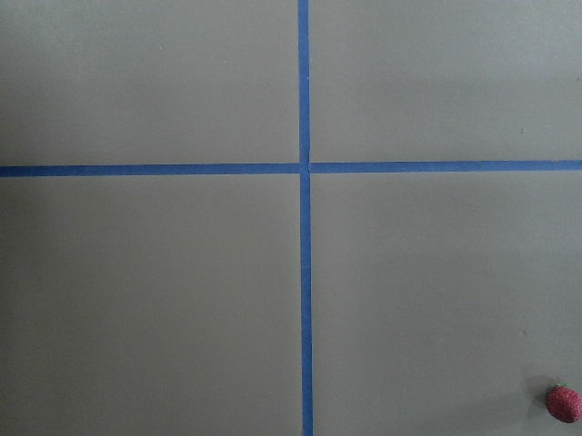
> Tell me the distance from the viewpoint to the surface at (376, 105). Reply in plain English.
The camera sees the surface at (376, 105) at a depth of 39.7 centimeters.
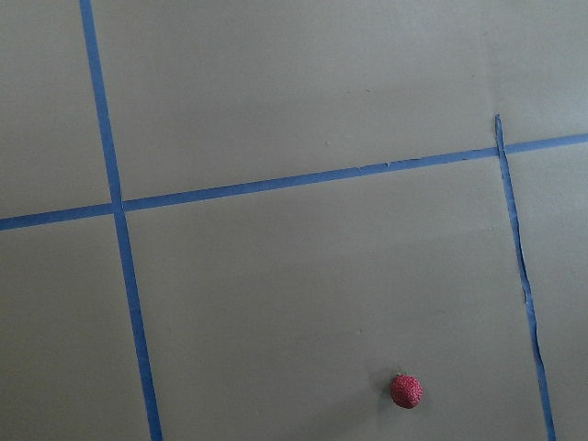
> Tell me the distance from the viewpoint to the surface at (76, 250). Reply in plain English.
The camera sees the surface at (76, 250) at a depth of 38.1 centimeters.
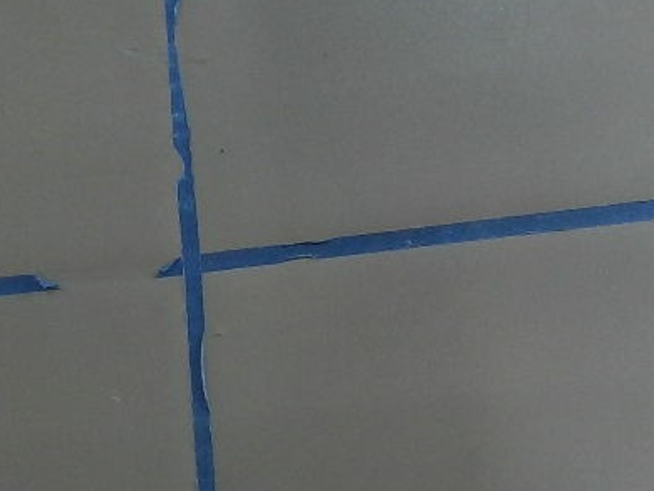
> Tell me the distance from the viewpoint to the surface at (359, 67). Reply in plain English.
The camera sees the surface at (359, 67) at a depth of 40.5 centimeters.
